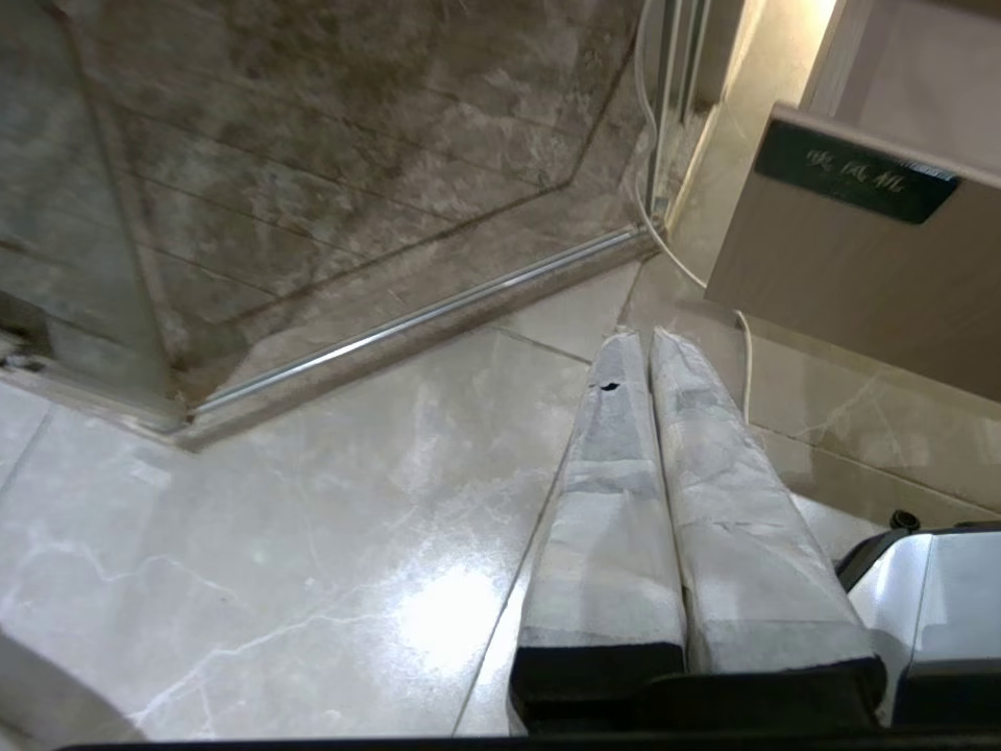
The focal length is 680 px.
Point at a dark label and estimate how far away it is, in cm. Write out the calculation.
Pixel: (856, 173)
Edge pixels: (761, 144), (943, 204)
Span in pixels = sqrt((943 - 761)^2 + (204 - 144)^2) = 192 px
True span: about 9.8 cm
Depth = focal length * true span / span in pixels = 680 * 9.8 / 192 = 34.7 cm
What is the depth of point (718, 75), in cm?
74.8
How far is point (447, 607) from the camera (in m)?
0.692
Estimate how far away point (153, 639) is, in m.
0.681
